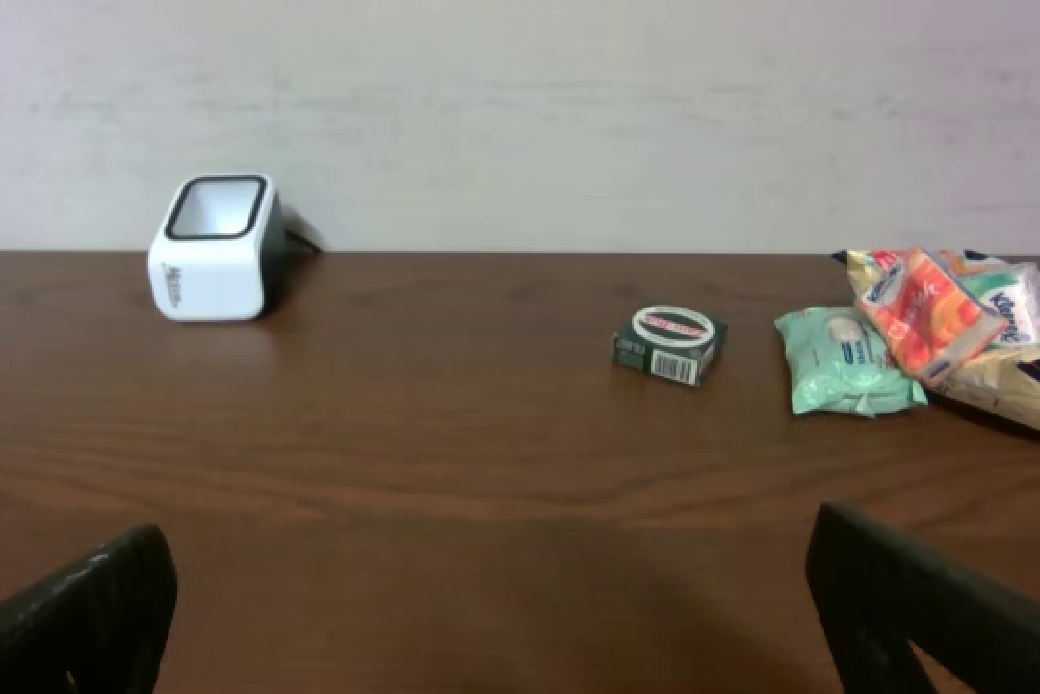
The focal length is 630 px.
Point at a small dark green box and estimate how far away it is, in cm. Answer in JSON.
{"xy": [667, 344], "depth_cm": 42.6}
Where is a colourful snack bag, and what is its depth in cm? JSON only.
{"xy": [936, 326], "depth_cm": 35.7}
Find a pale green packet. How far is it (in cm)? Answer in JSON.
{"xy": [852, 382], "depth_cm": 37.5}
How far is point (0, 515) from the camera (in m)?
0.334
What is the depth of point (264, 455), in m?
0.372
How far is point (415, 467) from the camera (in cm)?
36.1
